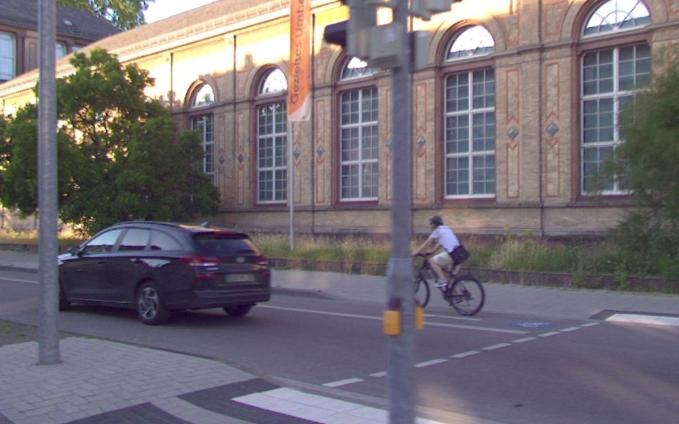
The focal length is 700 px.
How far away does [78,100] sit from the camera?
98.0ft

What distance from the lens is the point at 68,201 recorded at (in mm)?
27974

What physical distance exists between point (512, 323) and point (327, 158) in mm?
17184

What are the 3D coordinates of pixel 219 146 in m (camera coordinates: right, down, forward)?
(-5.42, -2.89, 31.77)

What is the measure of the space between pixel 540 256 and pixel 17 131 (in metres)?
20.4

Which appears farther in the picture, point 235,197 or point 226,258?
point 235,197

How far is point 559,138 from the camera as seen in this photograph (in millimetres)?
20551

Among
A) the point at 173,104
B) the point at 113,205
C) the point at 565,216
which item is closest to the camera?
the point at 565,216

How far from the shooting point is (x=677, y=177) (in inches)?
524

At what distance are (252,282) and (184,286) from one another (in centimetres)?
99

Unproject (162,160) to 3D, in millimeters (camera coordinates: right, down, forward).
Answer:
(-6875, -1964, 27451)

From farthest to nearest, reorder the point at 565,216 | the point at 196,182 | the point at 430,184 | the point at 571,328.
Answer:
the point at 196,182, the point at 430,184, the point at 565,216, the point at 571,328

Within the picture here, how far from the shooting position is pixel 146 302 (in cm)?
1006

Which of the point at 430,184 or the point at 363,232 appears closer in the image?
the point at 430,184

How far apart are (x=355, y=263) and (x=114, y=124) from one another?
21.3 m

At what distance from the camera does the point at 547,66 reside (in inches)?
819

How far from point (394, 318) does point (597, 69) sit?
12.4m

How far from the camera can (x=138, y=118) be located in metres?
30.8

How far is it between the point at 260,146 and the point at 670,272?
67.5 ft

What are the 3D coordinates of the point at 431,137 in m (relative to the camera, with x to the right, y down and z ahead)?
(3.15, -2.46, 23.75)

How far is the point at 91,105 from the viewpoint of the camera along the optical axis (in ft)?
95.9

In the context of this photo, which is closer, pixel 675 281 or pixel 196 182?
pixel 675 281

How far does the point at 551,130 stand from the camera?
20.7 m
